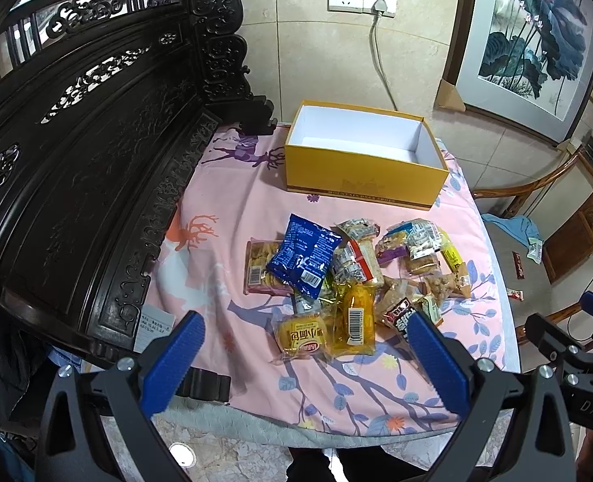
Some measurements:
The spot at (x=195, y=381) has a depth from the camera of 24 centimeters.
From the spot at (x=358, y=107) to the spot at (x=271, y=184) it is 30 centimeters.
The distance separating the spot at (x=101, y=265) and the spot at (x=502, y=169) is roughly 128 centimeters.
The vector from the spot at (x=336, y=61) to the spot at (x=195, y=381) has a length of 75 centimeters.
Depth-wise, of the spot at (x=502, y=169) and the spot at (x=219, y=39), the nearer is the spot at (x=219, y=39).
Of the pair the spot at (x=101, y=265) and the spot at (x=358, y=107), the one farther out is the spot at (x=358, y=107).
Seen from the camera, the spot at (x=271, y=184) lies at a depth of 56 centimeters.
